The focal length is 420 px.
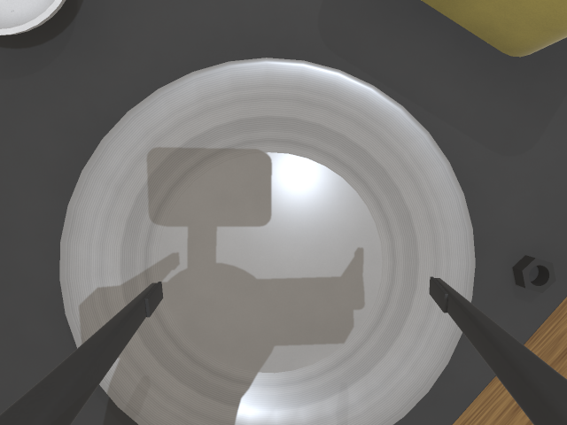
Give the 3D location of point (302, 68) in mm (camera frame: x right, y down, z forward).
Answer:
(10, -78, 229)

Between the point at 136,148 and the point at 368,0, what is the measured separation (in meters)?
0.16

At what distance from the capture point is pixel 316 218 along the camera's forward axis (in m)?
0.25

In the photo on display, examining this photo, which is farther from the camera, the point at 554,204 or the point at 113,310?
the point at 554,204

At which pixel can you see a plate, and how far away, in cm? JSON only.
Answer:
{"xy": [269, 250], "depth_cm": 25.1}

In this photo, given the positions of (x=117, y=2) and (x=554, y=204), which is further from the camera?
(x=554, y=204)

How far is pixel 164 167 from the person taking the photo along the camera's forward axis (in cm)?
23.9

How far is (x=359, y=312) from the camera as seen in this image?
0.26m

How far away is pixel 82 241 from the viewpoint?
0.762ft

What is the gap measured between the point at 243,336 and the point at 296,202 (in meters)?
0.09

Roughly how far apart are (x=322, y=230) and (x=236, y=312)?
71 mm

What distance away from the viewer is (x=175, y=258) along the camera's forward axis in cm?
24.9

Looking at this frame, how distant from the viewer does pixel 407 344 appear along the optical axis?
0.822 feet

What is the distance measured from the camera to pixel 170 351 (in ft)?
0.82

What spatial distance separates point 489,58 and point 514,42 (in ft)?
0.05

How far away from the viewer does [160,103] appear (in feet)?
0.74

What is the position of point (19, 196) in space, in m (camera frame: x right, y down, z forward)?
(-0.153, -0.010, 0.246)
